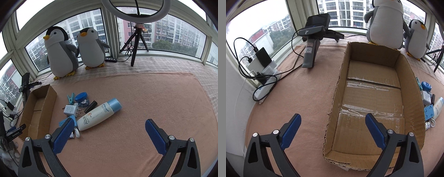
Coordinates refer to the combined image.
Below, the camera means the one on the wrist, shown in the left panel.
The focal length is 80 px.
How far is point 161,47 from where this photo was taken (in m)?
0.42

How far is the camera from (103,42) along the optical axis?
343 millimetres

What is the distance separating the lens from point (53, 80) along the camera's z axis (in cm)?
42.8

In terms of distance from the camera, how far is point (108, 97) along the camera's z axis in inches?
11.45

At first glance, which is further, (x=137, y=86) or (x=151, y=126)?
(x=137, y=86)

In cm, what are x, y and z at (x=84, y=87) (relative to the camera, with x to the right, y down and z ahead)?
(-10.5, -2.7, 33.7)

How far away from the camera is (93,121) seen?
8.65 inches

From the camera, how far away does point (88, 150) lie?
188mm

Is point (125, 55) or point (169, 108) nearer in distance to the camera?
point (169, 108)

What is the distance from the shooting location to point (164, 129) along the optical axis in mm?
191

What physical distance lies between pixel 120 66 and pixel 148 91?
188 mm

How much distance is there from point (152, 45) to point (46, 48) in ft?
2.04

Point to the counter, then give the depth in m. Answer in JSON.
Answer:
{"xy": [149, 98], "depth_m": 0.263}

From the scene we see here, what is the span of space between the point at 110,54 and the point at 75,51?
19.6 centimetres

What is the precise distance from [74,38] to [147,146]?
1.902 ft

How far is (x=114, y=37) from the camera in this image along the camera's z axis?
0.35m

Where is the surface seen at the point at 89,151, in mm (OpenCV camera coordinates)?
(-54, 156, 187)

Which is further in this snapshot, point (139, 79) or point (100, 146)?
point (139, 79)
